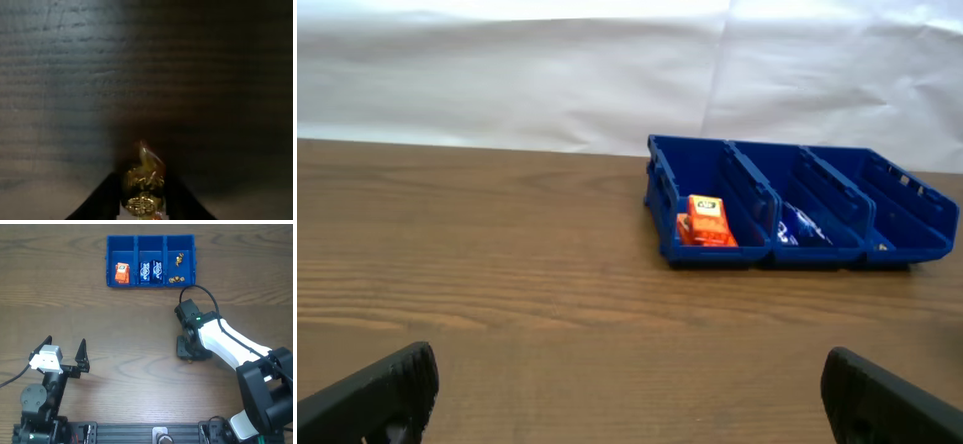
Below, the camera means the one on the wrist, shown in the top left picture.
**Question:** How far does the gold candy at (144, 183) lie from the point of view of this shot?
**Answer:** 82 millimetres

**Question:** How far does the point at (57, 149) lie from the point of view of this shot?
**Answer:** 90 millimetres

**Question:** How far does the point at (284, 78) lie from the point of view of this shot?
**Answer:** 75 millimetres

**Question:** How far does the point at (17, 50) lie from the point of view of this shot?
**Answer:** 72 millimetres

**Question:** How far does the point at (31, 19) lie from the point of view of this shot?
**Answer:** 67 millimetres

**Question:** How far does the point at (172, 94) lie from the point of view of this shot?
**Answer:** 78 millimetres

